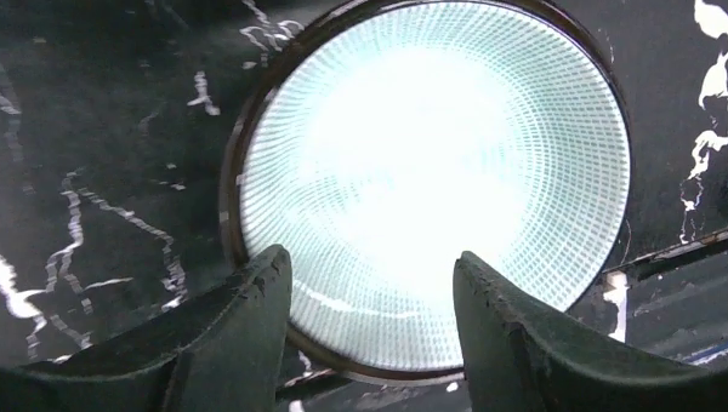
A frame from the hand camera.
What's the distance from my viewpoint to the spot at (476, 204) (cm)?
17.4 centimeters

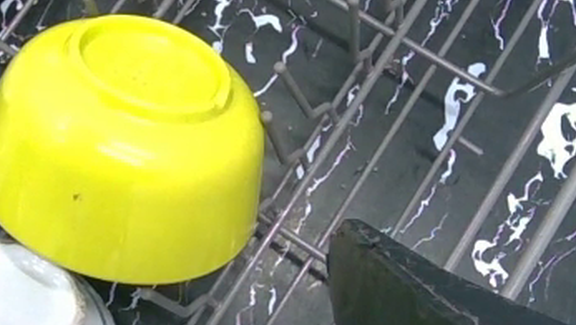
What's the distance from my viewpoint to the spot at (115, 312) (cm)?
35.9 centimeters

